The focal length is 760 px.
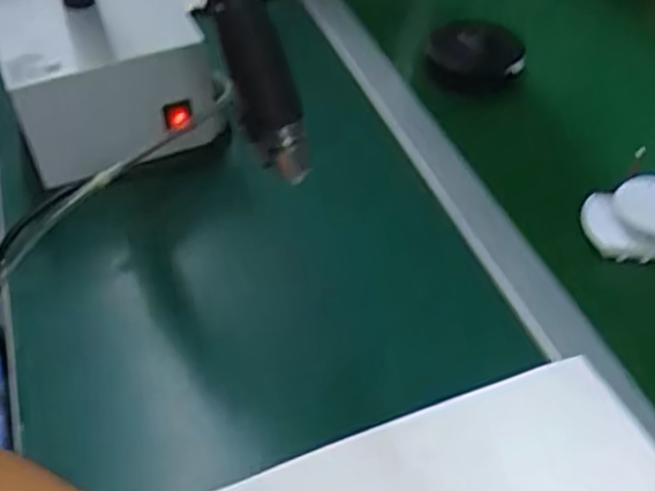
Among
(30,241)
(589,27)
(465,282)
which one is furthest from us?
(589,27)

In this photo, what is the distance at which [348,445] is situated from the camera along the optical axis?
0.475 metres

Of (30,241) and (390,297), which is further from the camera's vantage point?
(390,297)

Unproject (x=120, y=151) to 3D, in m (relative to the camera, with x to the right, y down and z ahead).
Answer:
(-0.174, -0.079, 0.646)

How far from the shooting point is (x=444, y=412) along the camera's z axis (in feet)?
1.599

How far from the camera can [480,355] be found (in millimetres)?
664

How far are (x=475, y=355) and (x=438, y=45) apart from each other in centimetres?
30.2

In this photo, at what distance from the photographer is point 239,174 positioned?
0.597 m

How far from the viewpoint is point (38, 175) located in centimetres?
64.9

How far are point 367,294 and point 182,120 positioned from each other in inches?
8.52

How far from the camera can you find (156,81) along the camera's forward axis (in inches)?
24.24

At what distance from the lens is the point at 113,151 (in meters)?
0.653

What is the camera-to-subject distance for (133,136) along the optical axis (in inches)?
25.51

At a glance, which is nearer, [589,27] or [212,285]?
[212,285]

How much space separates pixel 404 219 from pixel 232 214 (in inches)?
5.36

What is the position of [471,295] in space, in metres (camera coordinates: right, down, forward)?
(0.121, 0.042, 0.638)

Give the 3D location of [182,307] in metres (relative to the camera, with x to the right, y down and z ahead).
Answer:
(-0.122, 0.052, 0.643)

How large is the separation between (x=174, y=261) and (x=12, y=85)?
0.596ft

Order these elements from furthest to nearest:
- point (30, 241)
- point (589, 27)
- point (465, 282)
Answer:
point (589, 27)
point (465, 282)
point (30, 241)

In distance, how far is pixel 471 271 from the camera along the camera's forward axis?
628 millimetres

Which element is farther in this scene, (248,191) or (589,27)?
(589,27)

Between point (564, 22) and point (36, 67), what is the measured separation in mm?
752

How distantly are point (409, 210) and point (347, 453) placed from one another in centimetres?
20.7
